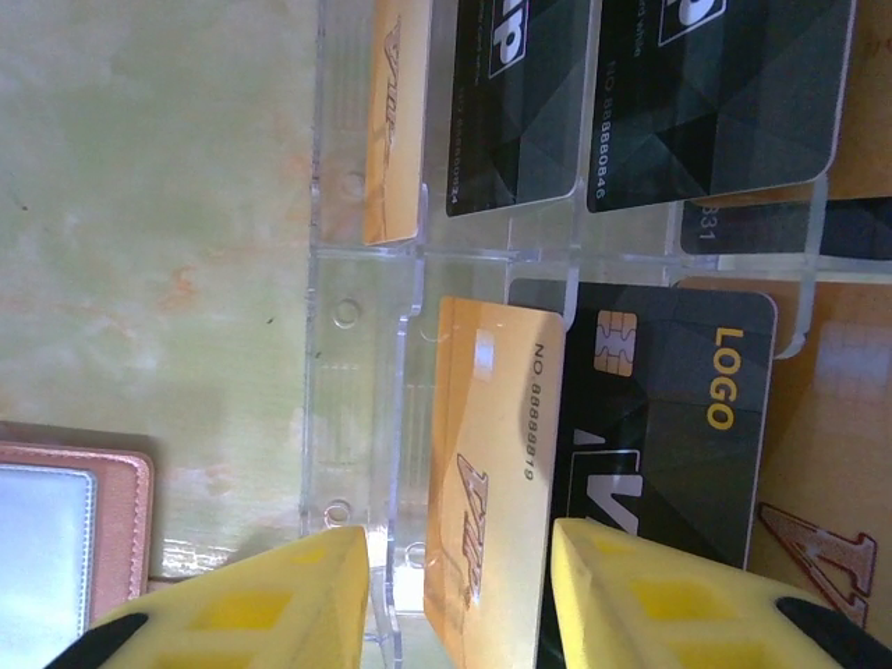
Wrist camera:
Input: To push the credit cards at pixel [669, 418] off the farther of the photo's left and right edges, which side of it do I poke, right or left?
a: right b: left
Output: a
Input: After an up-down flip of the picture, where would the tan-gold card at pixel [488, 460] sit relative to the credit cards at pixel [669, 418]: left or right?
a: right b: left
Output: b
